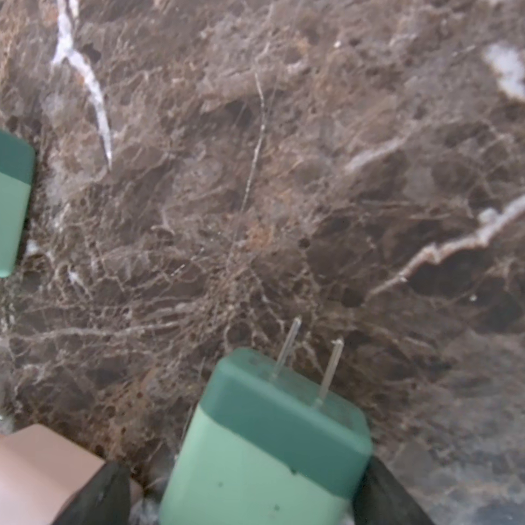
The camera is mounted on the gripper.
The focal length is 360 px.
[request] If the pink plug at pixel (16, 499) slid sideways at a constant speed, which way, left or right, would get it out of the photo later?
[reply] Right
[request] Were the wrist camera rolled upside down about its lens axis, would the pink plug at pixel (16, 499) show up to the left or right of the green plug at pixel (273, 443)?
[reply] Right
